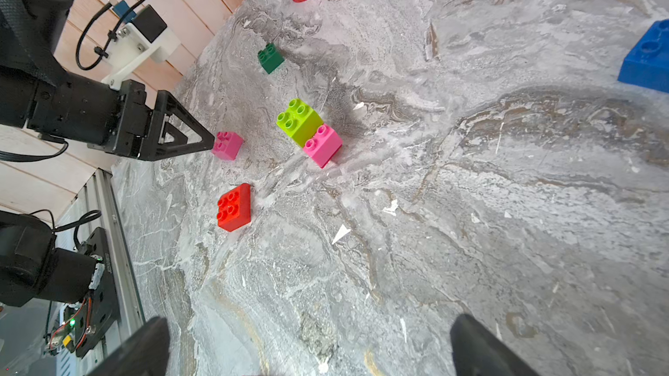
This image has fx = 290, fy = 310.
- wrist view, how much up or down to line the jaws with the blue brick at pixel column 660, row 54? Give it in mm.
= up by 64
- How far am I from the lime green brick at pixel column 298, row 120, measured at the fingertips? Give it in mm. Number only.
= 202
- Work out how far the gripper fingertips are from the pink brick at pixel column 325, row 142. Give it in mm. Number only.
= 193
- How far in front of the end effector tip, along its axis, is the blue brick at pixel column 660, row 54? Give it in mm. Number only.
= 126
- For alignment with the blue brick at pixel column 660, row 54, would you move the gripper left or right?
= right
